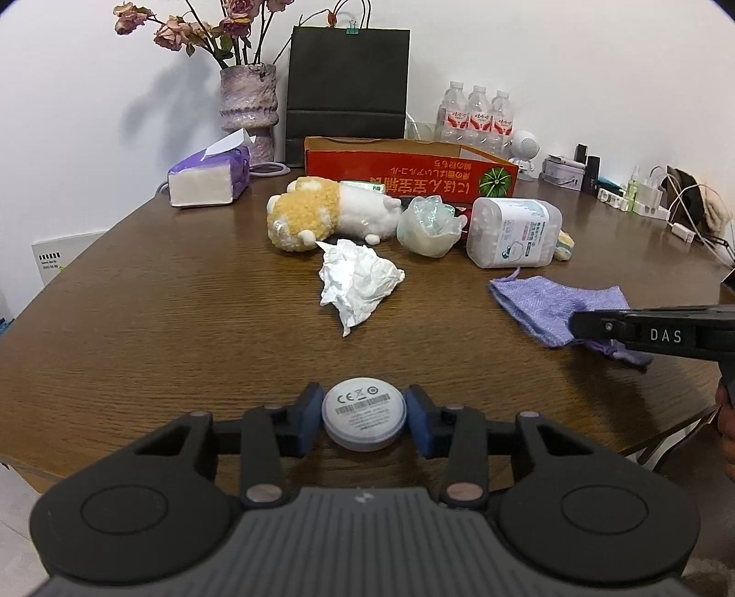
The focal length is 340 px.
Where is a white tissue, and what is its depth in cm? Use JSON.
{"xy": [358, 278], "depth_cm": 23.2}
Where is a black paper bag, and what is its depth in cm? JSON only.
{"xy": [348, 81], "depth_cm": 61.1}
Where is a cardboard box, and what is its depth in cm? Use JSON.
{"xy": [412, 168], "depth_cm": 46.0}
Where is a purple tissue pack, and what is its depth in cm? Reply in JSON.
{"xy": [215, 179], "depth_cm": 42.9}
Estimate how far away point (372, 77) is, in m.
0.608
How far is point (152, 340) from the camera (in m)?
0.205
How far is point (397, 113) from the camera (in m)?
0.650
